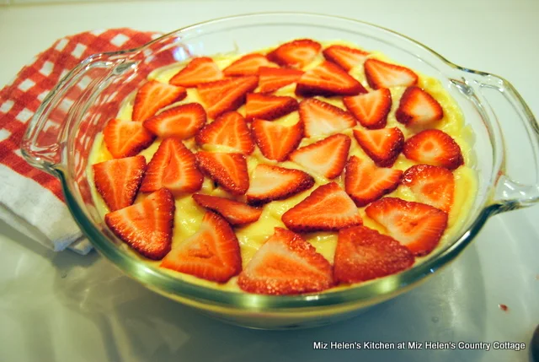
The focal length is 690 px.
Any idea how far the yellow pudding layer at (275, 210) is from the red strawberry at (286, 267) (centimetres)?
4.6
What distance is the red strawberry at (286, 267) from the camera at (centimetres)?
34.0
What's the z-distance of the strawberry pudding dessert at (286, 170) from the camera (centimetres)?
39.2
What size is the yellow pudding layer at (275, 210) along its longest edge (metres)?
0.210
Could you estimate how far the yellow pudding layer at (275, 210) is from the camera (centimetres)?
37.8
